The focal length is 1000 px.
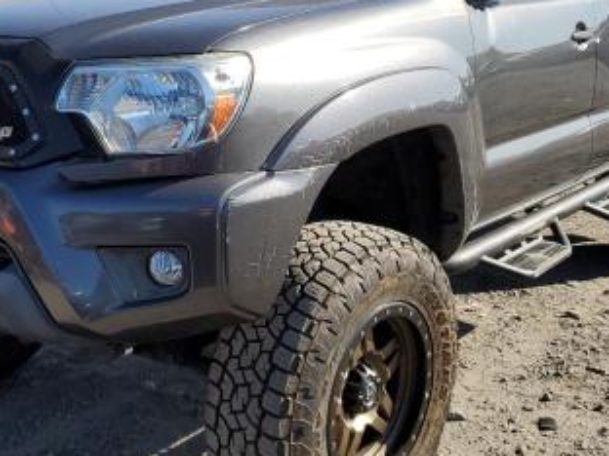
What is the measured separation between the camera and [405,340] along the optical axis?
3.01 meters

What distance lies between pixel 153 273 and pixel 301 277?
43 cm

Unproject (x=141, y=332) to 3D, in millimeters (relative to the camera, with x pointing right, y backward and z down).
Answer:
(-393, -2405, 251)

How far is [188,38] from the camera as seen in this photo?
248 cm

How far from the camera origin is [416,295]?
2.89 metres

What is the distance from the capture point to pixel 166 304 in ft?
7.79

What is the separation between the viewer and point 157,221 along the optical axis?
2326mm

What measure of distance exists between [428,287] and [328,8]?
2.78 ft

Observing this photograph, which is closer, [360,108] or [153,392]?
[360,108]

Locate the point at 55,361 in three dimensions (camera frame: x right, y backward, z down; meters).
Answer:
(-1.03, -4.13, 0.56)

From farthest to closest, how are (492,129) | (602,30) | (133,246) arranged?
(602,30)
(492,129)
(133,246)

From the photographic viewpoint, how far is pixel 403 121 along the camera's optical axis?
9.49 ft

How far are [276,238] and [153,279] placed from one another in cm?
33

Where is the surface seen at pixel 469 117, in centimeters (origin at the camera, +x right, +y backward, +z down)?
(52, -322, -35)

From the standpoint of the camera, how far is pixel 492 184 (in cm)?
352

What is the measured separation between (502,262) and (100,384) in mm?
1605

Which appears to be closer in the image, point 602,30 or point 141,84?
point 141,84

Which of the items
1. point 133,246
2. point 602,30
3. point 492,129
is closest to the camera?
point 133,246

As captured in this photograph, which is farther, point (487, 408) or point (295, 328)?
point (487, 408)

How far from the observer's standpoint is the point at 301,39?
2633 millimetres

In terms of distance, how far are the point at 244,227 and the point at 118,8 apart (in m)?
0.83

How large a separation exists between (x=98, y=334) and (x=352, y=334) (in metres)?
0.69

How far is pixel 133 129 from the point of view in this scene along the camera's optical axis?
2393 millimetres
